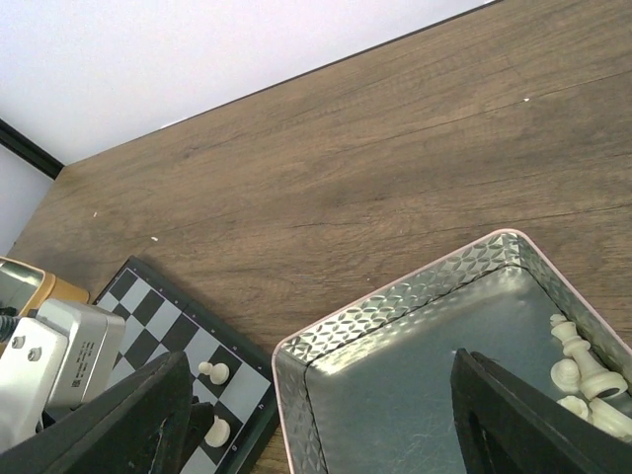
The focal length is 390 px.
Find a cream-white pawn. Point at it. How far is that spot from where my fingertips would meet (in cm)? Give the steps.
Where the fingertips would meet: pixel (320, 376), depth ≈ 9.5 cm
Cream-white pawn: pixel (218, 372), depth ≈ 29.0 cm
Forward = object depth - fingertip depth = 29.0 - 9.5 = 19.5 cm
Right of the fingertips ≈ -7.4 cm
Down from the fingertips ≈ 6.8 cm
Distance = sqrt(forward^2 + right^2 + down^2) = sqrt(19.5^2 + (-7.4)^2 + 6.8^2) = 21.9 cm
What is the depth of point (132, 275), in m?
0.426
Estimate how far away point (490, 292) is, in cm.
25.2
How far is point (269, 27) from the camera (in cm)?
50.9
